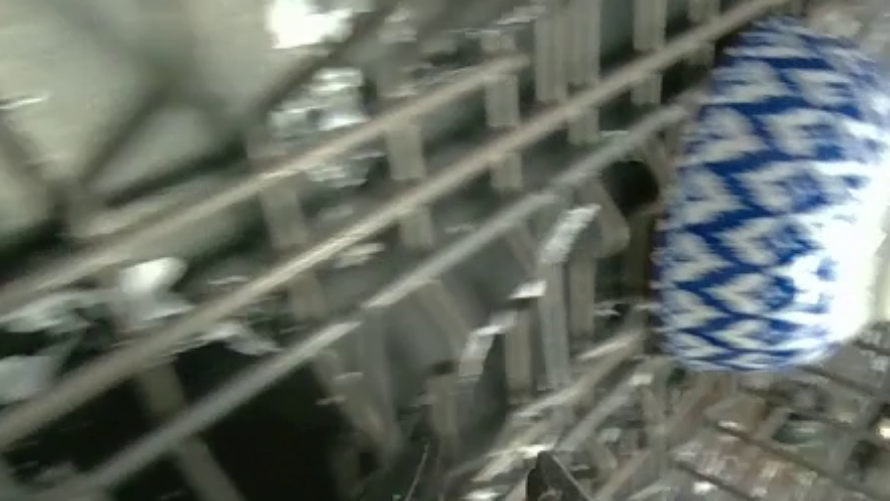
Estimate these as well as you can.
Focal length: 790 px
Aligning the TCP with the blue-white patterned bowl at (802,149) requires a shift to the right.
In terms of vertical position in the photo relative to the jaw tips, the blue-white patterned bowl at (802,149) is further up.
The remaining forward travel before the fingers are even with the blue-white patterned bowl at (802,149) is 9.7 centimetres.
